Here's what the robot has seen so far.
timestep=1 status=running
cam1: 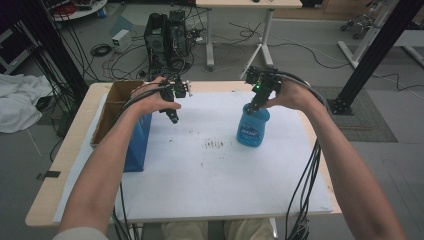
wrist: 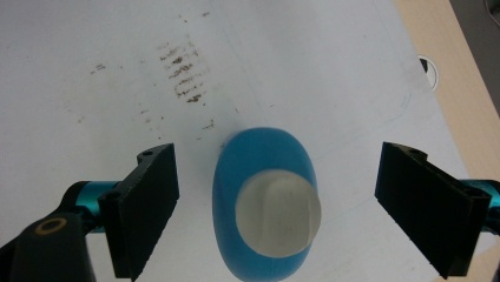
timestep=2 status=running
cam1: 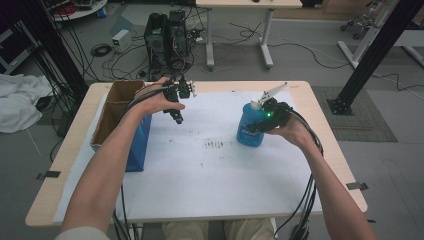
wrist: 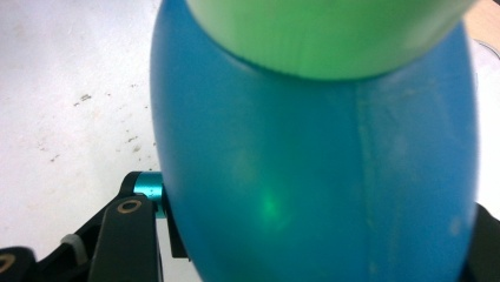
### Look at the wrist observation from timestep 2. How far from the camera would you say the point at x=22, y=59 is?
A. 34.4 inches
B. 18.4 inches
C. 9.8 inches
C.

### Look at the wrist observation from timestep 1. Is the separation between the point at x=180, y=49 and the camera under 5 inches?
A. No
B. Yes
A.

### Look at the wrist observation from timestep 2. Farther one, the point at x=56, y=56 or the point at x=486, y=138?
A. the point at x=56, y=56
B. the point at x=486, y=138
A.

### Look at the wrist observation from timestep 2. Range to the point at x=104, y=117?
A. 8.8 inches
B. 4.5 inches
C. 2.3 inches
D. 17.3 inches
A.

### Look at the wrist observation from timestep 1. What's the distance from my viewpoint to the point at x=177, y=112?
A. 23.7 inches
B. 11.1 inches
B.

